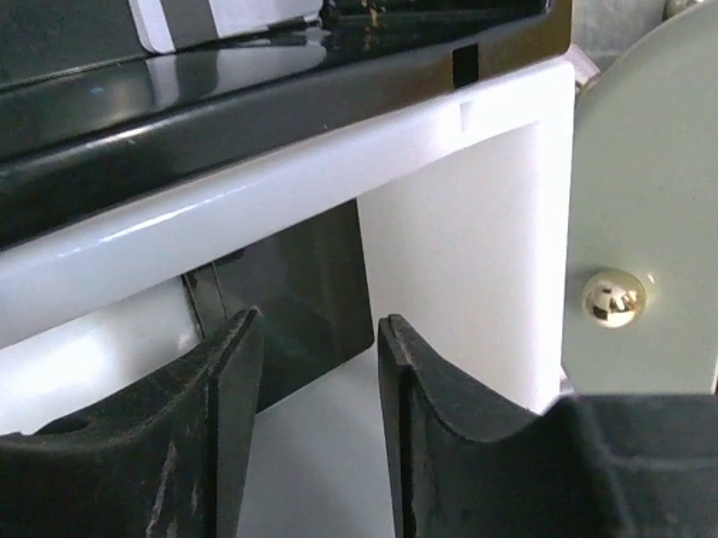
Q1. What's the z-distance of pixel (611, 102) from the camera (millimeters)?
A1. About 193 millimeters.

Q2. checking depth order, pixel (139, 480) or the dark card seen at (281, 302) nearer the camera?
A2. Pixel (139, 480).

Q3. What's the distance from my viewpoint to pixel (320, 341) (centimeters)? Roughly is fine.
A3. About 20 centimeters.

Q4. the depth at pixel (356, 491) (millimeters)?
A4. About 161 millimeters.

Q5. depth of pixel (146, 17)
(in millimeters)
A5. About 128 millimeters.

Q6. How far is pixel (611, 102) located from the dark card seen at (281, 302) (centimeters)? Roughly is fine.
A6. About 13 centimeters.

